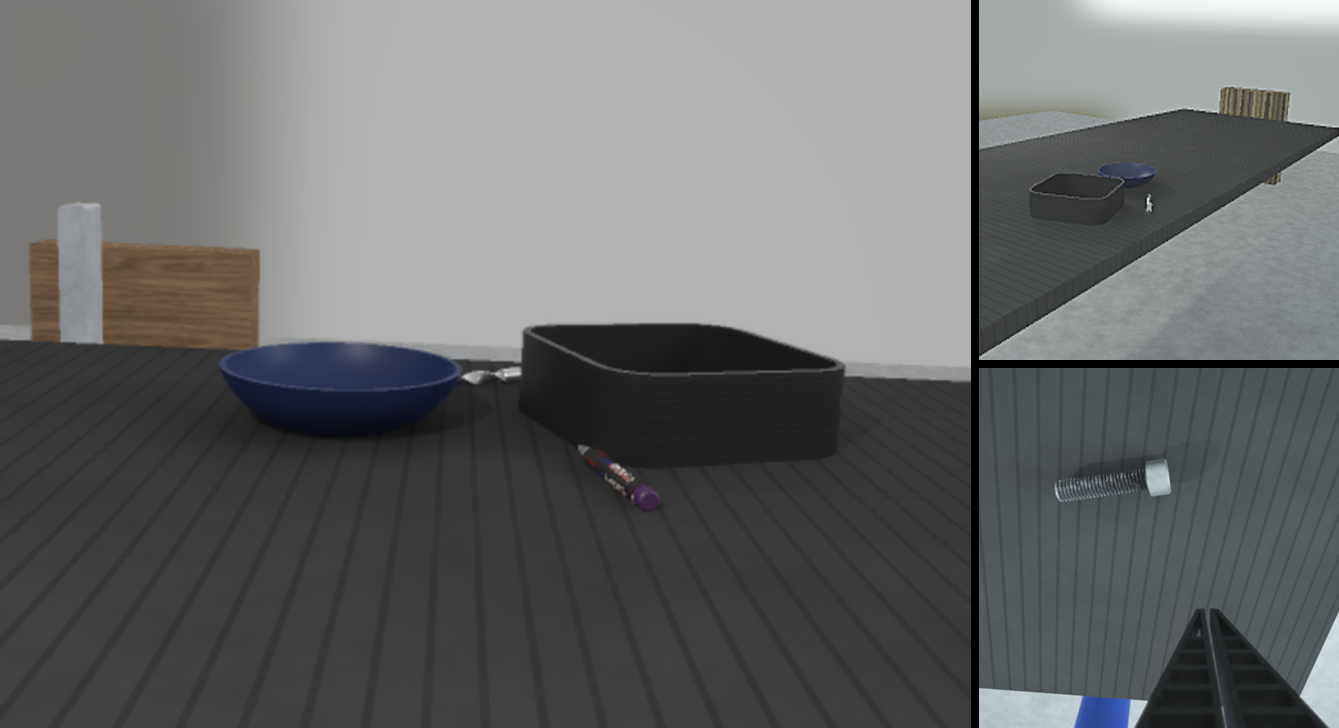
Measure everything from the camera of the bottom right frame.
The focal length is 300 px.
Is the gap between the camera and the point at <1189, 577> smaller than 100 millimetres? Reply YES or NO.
NO.
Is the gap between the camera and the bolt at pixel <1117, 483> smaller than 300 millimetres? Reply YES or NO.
YES.
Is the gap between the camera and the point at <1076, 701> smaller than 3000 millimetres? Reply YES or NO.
YES.
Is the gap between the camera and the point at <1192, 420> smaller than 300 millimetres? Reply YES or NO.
YES.
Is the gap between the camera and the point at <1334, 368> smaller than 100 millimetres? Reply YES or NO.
NO.
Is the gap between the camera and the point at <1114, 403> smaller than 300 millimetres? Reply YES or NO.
YES.
